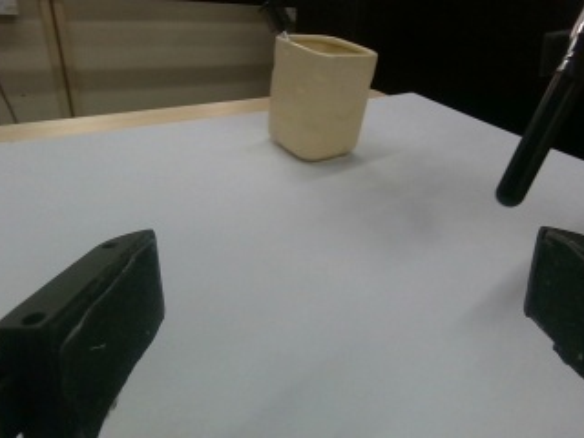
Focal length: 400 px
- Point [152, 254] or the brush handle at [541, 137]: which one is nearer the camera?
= point [152, 254]
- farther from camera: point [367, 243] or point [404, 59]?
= point [404, 59]
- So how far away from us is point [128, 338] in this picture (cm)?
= 8
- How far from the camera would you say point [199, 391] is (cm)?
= 19
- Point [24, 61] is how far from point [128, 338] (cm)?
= 149
